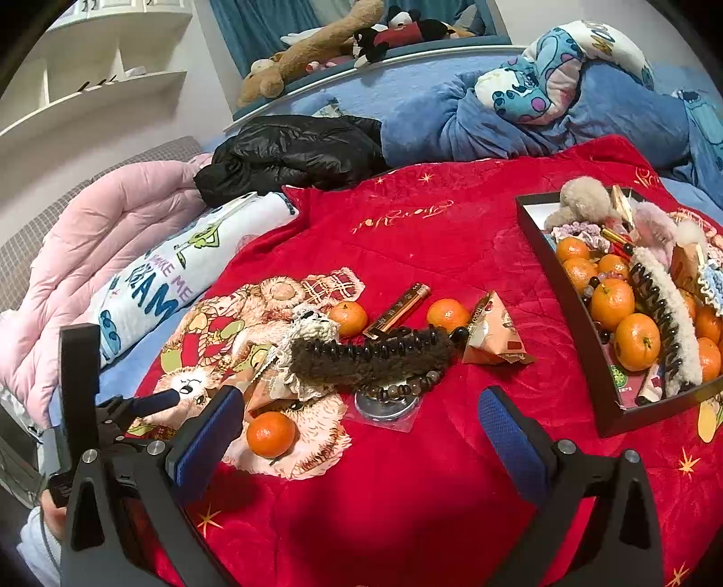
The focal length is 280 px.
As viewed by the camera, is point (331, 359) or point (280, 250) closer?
point (331, 359)

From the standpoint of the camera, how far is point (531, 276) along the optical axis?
0.250m

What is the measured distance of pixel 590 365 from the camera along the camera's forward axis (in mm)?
139

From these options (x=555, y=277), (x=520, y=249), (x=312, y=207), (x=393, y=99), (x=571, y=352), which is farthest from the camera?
(x=393, y=99)

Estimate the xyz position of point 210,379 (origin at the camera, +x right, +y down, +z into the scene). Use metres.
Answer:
(-0.167, 0.081, 0.272)

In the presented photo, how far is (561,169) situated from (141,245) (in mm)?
1324

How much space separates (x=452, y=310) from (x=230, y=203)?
2.394 ft

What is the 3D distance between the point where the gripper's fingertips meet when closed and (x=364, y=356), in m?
0.068

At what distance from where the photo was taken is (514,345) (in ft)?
0.543

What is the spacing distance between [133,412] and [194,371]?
4.80 inches

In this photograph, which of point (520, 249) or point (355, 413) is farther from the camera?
point (520, 249)

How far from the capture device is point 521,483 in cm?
6.5

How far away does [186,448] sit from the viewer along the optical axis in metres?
0.065

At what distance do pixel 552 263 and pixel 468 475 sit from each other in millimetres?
197

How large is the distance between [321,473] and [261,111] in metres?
1.543

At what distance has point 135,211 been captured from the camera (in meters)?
0.776

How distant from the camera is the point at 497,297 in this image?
0.181m

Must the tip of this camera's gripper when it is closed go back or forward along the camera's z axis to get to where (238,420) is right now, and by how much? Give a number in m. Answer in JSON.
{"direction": "back", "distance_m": 0.028}

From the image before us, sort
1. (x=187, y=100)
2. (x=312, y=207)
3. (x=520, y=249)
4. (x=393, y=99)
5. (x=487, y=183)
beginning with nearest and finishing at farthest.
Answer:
1. (x=520, y=249)
2. (x=487, y=183)
3. (x=312, y=207)
4. (x=393, y=99)
5. (x=187, y=100)

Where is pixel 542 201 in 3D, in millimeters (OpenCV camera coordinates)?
(249, -145, 303)

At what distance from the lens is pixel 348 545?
0.387 ft

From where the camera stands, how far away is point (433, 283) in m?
0.291

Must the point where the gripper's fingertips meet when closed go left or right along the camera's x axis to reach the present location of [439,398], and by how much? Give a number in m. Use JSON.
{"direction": "right", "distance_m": 0.055}

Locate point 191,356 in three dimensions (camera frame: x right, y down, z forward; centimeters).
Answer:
(-21.8, 6.4, 30.9)

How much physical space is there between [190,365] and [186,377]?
0.020 metres

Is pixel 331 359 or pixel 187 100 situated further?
pixel 187 100

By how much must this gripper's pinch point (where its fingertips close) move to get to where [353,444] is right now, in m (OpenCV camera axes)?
(-0.006, 0.060, 0.050)
